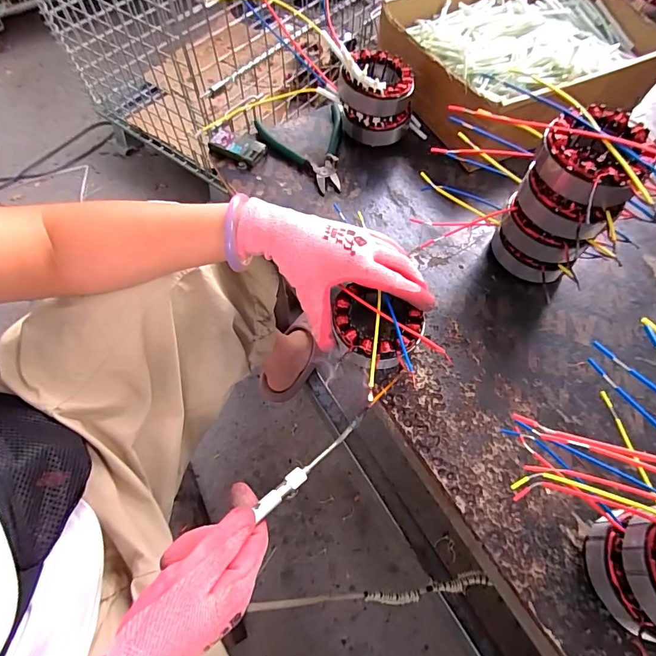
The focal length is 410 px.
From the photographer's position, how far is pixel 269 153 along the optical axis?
521 millimetres

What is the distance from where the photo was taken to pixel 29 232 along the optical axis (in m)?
0.339

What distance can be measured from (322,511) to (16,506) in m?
0.623

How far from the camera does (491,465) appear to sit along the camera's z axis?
1.147 feet

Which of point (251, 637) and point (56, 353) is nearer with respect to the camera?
point (56, 353)

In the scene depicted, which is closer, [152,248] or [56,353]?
[152,248]

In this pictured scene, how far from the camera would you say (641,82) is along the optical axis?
20.44 inches

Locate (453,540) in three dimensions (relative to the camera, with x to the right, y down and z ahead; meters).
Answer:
(0.251, 0.423, 0.800)

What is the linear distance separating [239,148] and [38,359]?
328mm

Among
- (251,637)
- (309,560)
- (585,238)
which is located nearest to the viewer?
(585,238)

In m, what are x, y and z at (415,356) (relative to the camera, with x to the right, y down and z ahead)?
(0.087, 0.028, 0.399)

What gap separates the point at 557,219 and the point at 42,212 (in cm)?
44.6

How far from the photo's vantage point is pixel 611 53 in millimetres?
523

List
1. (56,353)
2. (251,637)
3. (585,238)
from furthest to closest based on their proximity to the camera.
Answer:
1. (251,637)
2. (56,353)
3. (585,238)

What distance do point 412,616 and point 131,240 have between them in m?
0.790

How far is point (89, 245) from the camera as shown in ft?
1.170

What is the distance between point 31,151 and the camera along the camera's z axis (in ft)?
4.753

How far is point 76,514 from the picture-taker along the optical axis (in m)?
0.377

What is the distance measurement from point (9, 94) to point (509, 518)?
6.799ft

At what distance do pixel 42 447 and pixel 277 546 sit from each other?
0.581 metres

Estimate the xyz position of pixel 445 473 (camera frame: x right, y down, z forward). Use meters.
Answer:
(0.101, 0.125, 0.346)

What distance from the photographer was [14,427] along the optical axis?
0.352m
